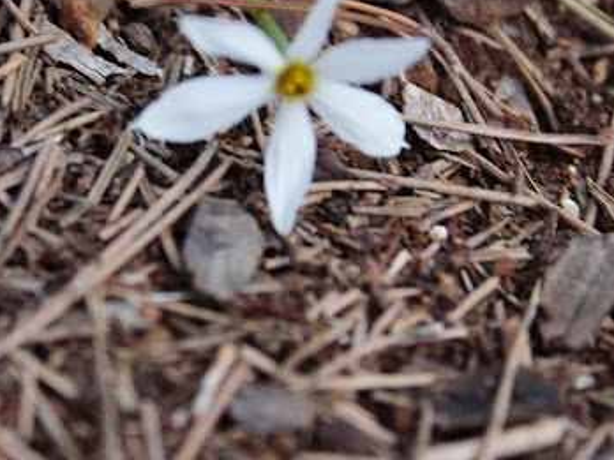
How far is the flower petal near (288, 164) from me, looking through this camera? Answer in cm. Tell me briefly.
14.5 cm or so.
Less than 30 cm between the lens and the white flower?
yep
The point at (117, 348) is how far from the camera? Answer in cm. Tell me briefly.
13.5 cm.
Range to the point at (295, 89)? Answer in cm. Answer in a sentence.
I'd say 14.7 cm.
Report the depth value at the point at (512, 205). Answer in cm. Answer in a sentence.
That's 15.9 cm.
